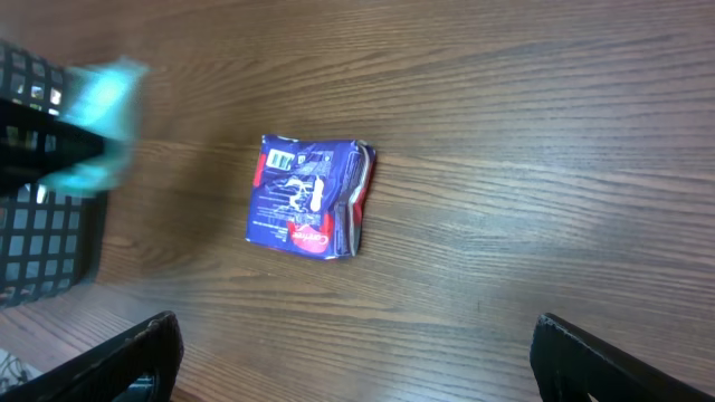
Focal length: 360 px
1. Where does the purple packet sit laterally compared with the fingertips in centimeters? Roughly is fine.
5 cm left
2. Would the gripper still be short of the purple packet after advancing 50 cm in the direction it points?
No
